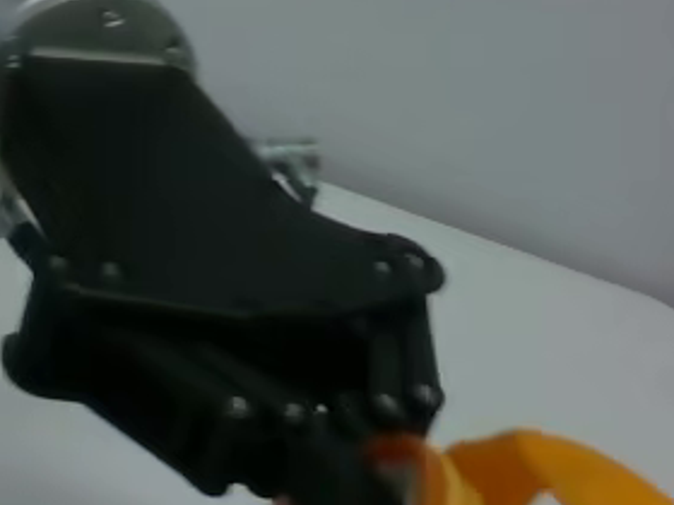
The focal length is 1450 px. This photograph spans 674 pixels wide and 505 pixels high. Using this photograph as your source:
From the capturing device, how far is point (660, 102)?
825mm

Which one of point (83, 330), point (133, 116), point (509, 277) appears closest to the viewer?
point (83, 330)

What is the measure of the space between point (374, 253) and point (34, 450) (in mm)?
251

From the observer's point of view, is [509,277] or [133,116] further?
[509,277]

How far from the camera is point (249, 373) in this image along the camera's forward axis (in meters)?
0.261

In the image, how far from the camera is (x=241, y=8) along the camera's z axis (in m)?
0.786

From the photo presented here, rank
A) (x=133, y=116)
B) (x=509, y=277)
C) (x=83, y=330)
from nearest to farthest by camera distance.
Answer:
(x=83, y=330) → (x=133, y=116) → (x=509, y=277)

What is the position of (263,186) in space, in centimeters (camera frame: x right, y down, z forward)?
(-1.5, -1.4, 30.6)

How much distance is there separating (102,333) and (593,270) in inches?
25.31

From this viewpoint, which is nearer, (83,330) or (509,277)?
(83,330)

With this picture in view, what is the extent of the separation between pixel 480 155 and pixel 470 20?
0.265 ft

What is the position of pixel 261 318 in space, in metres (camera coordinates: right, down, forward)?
(-0.014, 0.012, 0.266)

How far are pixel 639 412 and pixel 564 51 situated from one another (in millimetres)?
206

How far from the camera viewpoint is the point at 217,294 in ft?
0.874

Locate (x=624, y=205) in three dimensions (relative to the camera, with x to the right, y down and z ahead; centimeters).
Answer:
(16.6, -2.7, 85.4)

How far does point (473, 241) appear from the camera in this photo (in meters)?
0.839

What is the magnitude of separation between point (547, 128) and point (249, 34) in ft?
0.582

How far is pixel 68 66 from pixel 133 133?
31 millimetres

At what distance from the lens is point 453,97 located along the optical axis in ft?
2.681

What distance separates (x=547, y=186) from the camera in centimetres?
84.6

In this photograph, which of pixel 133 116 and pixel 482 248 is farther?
pixel 482 248

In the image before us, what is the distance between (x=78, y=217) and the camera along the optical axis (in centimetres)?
27.9

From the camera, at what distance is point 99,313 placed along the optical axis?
258mm
